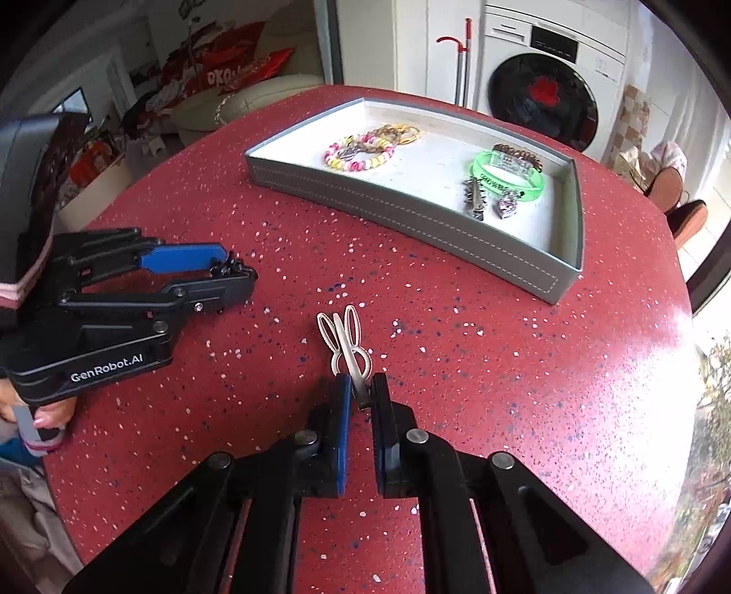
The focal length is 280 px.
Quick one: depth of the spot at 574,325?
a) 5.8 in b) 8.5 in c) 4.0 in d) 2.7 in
a

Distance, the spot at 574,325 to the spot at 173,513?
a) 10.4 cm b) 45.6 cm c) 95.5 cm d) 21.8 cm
d

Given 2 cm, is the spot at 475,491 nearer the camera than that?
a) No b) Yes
a

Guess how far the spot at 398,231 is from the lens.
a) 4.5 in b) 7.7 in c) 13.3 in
b

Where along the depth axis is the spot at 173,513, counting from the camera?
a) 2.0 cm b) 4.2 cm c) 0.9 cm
b

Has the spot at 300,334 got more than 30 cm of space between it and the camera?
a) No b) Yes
a

